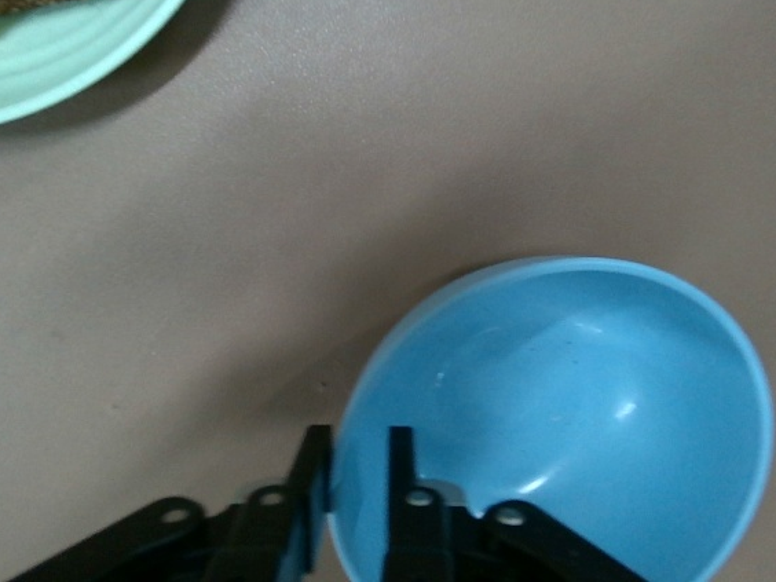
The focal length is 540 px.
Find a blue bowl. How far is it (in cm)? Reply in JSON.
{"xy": [589, 390], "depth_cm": 18.3}
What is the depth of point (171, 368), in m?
0.19
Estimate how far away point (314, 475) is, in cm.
13.3
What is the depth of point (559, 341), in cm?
17.8
